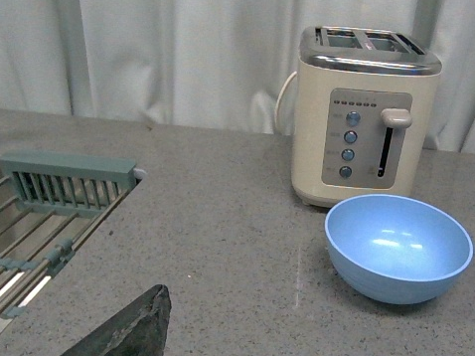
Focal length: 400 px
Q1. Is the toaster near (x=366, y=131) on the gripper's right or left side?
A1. Right.

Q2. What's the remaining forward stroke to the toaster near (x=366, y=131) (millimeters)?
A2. 340 millimeters.

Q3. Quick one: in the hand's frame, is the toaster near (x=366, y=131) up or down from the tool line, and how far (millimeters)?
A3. 58 millimeters down.

